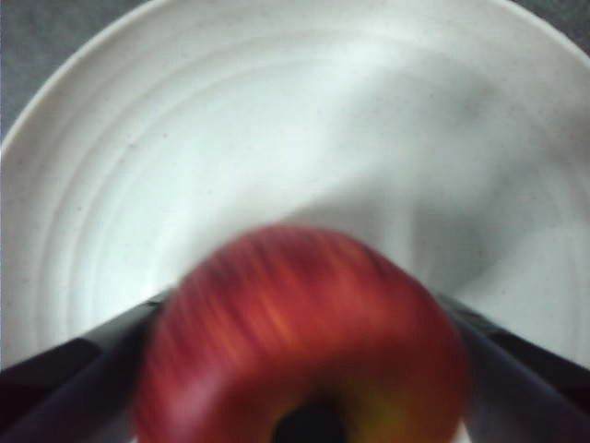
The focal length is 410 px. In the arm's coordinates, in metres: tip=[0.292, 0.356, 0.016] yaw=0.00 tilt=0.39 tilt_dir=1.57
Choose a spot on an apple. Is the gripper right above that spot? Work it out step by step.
Apple: at (304, 342)
Going straight down, the gripper lands at: (301, 300)
Offset right in the picture ~ 0.000 m
Offset up in the picture ~ 0.003 m
Picture right, in the arm's axes = (cos(yaw), sin(yaw)) = (cos(0.00), sin(0.00)) = (1.000, 0.000)
Picture up, in the arm's axes = (-sin(yaw), cos(yaw)) = (0.000, 1.000)
Move = offset right * picture right + offset up * picture up = 0.000 * (1.000, 0.000) + 0.003 * (0.000, 1.000) = (0.000, 0.003) m
New position = tip + move = (0.292, 0.356) + (0.000, 0.003) = (0.292, 0.359) m
Distance to move = sqrt(0.000**2 + 0.003**2) = 0.003 m
Lined up (within 0.02 m)? 0.003 < 0.02, so yes
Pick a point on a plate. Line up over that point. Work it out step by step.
Plate: at (185, 138)
Going straight down, the gripper lands at: (301, 300)
Offset right in the picture ~ -0.035 m
Offset up in the picture ~ 0.048 m
Picture right, in the arm's axes = (cos(yaw), sin(yaw)) = (cos(0.00), sin(0.00)) = (1.000, 0.000)
Picture up, in the arm's axes = (-sin(yaw), cos(yaw)) = (0.000, 1.000)
Move = offset right * picture right + offset up * picture up = -0.035 * (1.000, 0.000) + 0.048 * (0.000, 1.000) = (-0.035, 0.048) m
New position = tip + move = (0.292, 0.356) + (-0.035, 0.048) = (0.257, 0.404) m
Distance to move = sqrt((-0.035)**2 + 0.048**2) = 0.059 m
Lined up before the move (within 0.02 m)? 0.059 >= 0.02, so no
